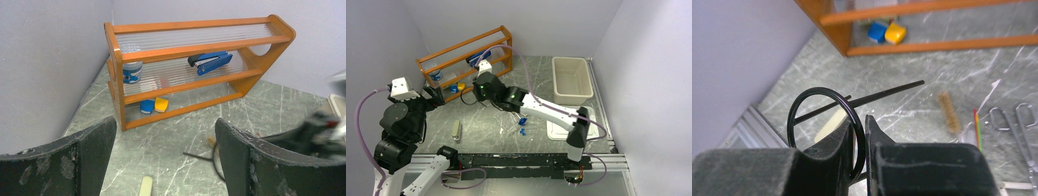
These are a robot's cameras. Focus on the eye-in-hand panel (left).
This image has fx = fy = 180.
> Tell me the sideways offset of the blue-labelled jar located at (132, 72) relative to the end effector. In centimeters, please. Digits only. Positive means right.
-9.4
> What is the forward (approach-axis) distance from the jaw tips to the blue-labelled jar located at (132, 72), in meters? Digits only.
0.241
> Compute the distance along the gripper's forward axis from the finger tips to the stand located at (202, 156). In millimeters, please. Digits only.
126
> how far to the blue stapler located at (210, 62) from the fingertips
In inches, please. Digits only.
16.6
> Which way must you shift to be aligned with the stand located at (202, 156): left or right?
right
